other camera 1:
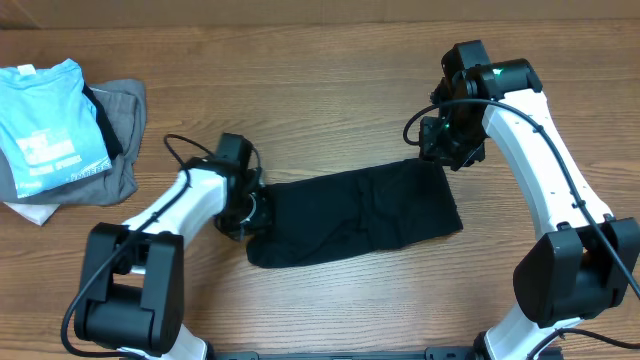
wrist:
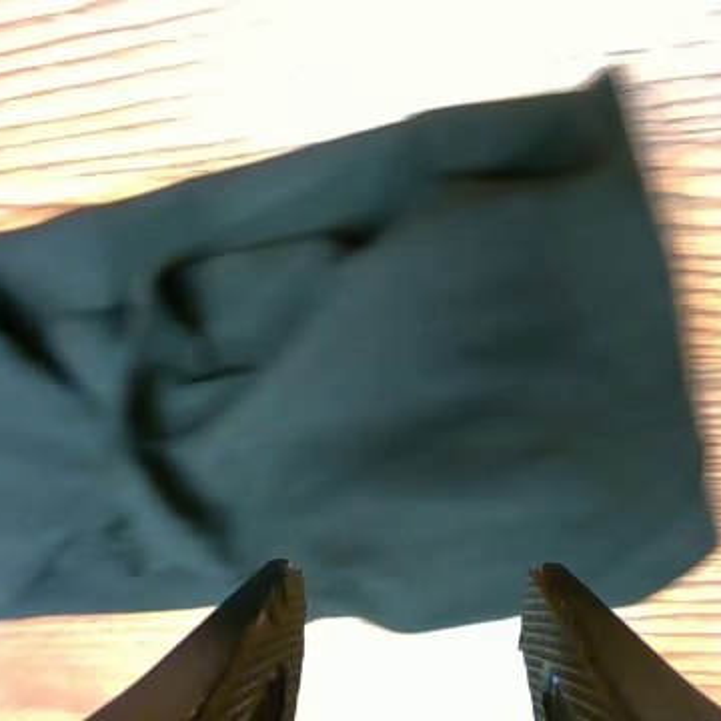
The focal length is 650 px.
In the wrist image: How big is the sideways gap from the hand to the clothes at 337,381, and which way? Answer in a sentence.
The lateral shift required before the jaws line up with the clothes at 337,381 is 1.1 inches to the left.

